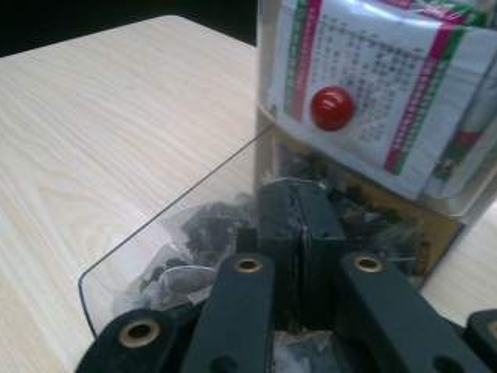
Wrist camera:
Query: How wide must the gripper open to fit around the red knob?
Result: roughly 17mm
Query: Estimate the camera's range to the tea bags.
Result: roughly 187mm
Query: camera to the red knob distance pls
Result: roughly 127mm
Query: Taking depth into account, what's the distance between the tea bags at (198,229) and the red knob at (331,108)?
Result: roughly 100mm
